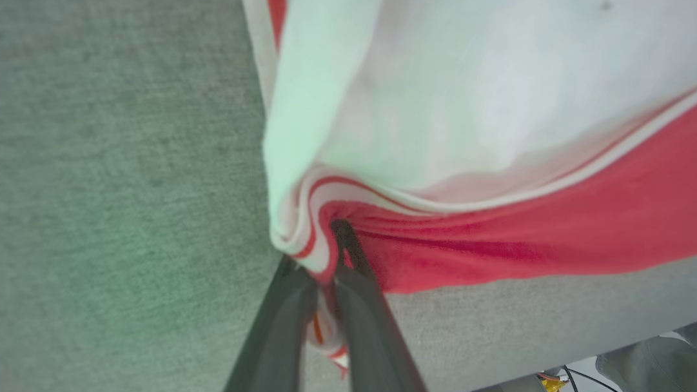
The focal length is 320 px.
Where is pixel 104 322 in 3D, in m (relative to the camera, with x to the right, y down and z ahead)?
(-0.068, 0.035, 0.084)

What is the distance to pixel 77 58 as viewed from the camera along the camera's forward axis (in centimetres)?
5.4

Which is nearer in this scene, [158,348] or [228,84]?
[228,84]

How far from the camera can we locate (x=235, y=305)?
0.090 meters

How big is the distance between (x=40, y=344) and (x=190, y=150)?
0.074 metres

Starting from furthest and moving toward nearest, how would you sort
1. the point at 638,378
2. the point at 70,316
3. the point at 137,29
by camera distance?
1. the point at 638,378
2. the point at 70,316
3. the point at 137,29

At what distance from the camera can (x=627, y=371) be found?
25.41 inches

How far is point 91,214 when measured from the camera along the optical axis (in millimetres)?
69

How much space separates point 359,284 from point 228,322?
0.151ft

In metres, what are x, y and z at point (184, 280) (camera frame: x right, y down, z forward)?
(-0.044, 0.022, 0.082)

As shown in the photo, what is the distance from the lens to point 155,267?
0.079 m

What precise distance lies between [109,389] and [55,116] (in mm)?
87

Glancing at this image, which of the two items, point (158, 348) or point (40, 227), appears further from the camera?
point (158, 348)

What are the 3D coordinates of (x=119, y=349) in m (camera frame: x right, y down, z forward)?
(-0.067, 0.045, 0.090)

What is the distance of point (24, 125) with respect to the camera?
0.057 metres

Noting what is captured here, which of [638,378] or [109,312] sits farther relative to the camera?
[638,378]

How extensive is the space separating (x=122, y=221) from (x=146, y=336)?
40 mm

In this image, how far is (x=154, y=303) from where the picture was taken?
0.084 metres

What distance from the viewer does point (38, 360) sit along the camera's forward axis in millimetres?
84

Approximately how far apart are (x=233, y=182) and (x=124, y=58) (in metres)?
0.033

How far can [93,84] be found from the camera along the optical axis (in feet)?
0.186

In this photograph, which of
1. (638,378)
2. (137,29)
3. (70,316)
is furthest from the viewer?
(638,378)
